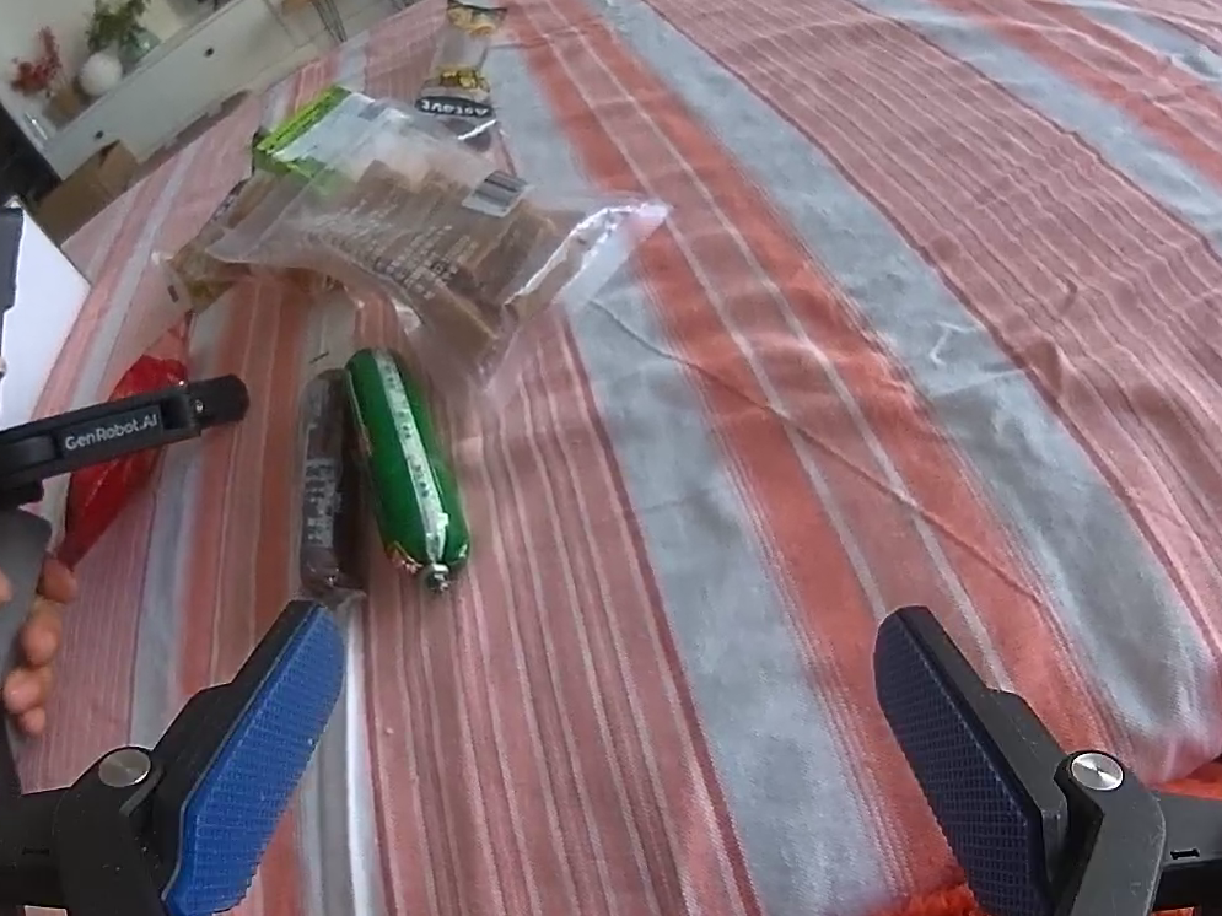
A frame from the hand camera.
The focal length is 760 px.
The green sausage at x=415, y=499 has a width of 2.3 cm.
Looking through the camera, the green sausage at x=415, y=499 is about 19.8 cm away.
